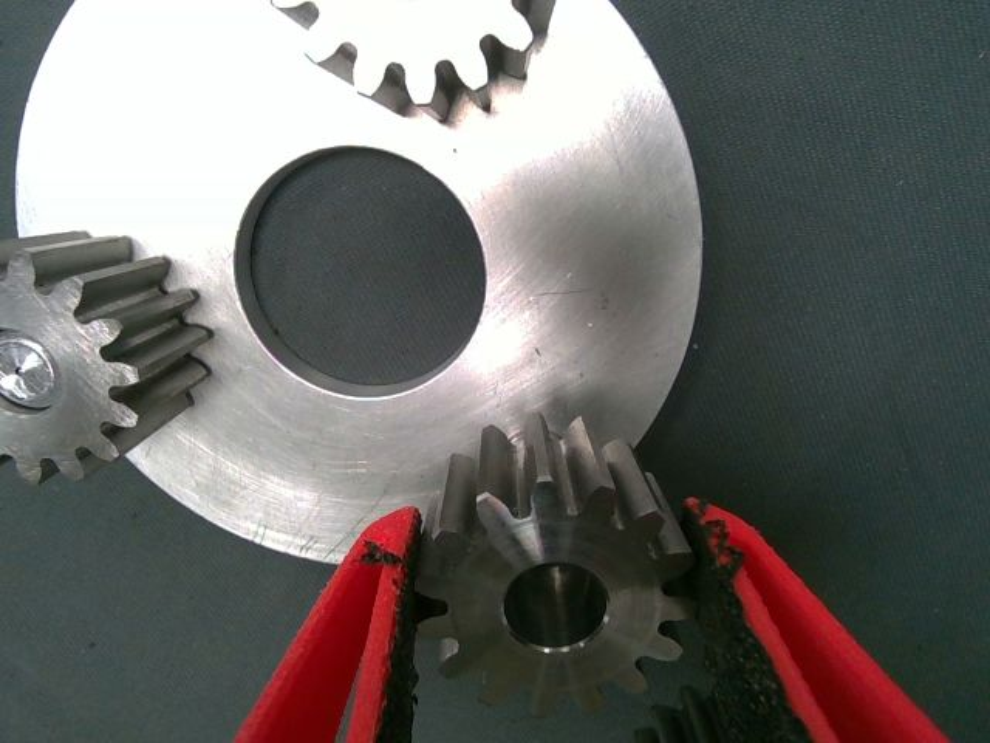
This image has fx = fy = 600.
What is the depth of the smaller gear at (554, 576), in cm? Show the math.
True size ≈ 4.1 cm
Edge pixels: (551, 710), (559, 437)
Size in pixels = √((559 − 551)² + (710 − 437)²) = 273 px
Distance from the camera = focal length × true size ÷ size in pixels = 600 × 4.1 ÷ 273 = 9.0 cm
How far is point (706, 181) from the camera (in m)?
0.120
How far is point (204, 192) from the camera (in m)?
0.113
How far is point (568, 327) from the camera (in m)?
0.122
